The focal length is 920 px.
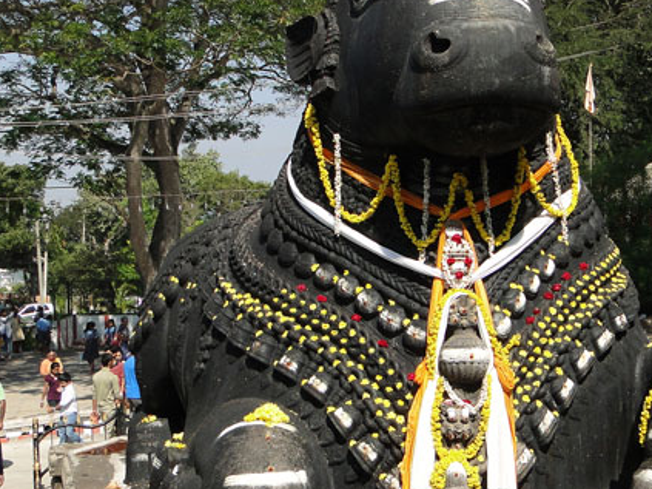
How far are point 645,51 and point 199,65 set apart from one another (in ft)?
49.9

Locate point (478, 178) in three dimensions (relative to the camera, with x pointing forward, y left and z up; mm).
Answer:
(3758, -625, 271)

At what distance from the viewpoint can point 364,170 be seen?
12.7 feet

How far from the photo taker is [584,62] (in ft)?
81.6

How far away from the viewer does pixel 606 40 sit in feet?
83.1

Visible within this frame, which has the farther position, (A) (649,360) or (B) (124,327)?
(B) (124,327)

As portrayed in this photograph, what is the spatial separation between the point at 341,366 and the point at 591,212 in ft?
4.60

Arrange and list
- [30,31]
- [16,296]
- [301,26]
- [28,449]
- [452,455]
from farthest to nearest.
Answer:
[16,296] → [30,31] → [28,449] → [301,26] → [452,455]

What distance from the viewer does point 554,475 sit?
3.68 m

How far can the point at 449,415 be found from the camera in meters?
3.47

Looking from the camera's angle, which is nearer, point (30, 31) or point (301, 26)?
point (301, 26)

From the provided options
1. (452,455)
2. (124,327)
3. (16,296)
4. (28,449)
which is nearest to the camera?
(452,455)

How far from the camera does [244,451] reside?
10.7 feet

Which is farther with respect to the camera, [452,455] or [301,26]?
[301,26]

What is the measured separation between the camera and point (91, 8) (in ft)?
58.5

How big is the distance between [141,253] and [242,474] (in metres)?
15.7

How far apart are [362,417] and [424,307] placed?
50 cm

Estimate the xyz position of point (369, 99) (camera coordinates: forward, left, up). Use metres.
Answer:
(3.65, -0.17, 0.57)

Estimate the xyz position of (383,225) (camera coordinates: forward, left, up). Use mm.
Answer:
(3842, -239, 77)

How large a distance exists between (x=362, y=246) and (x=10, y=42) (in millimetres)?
15167

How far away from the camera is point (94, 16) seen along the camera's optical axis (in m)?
17.5

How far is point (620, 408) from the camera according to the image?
390 centimetres

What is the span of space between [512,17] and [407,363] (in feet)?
4.51
